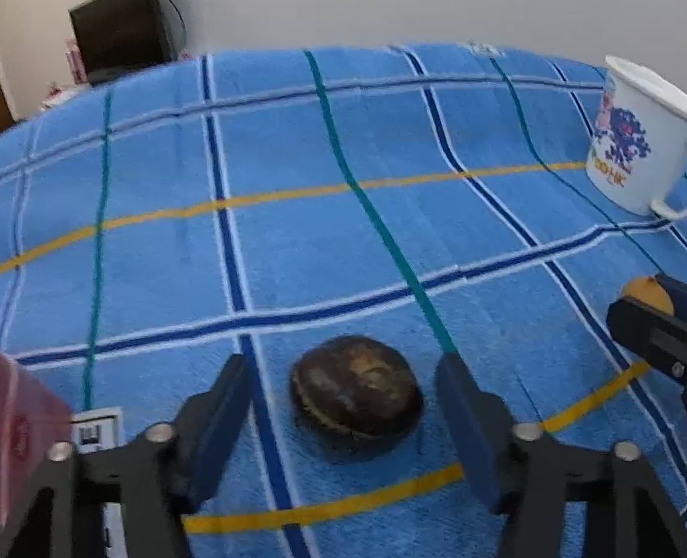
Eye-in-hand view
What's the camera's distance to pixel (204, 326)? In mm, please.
145 millimeters.
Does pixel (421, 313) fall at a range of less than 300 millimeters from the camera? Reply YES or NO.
YES.
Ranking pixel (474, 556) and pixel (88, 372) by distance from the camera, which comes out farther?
Pixel (88, 372).
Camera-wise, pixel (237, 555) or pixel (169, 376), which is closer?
Pixel (237, 555).
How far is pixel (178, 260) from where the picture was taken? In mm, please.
168 millimeters.
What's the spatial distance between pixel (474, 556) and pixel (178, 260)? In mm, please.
179 millimeters.
